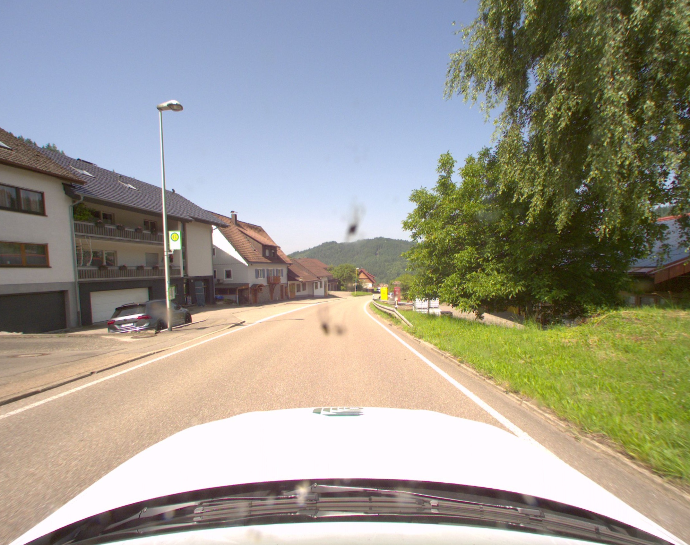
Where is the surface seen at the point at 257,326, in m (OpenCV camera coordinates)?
(-3.90, 2.36, 13.56)

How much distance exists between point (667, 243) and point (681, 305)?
1.71 meters

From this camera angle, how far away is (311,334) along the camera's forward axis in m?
10.8

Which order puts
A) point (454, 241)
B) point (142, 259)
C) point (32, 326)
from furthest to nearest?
point (142, 259), point (32, 326), point (454, 241)

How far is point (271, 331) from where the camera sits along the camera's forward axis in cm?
1176

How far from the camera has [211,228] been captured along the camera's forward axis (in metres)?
33.6

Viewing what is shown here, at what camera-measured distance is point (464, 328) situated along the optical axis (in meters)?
9.52

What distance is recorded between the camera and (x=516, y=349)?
246 inches

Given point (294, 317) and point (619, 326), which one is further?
point (294, 317)

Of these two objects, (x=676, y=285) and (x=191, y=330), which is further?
(x=676, y=285)

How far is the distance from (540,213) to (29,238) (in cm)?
2299

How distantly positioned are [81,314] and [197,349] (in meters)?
15.7

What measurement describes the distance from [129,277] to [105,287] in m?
2.03

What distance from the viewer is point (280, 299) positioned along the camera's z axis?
162 ft

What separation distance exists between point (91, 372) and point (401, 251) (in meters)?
12.2

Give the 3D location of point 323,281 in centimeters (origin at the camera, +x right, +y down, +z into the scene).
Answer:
(-522, 220, 7181)

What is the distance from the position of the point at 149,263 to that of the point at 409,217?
22.2 metres

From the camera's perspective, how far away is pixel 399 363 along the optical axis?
6555mm

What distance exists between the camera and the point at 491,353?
6.37m

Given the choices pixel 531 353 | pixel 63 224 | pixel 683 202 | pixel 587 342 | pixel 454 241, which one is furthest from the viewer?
pixel 63 224

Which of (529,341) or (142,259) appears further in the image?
(142,259)

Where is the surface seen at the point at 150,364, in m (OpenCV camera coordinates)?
(-4.10, 1.90, 6.28)

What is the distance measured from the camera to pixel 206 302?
3268 centimetres
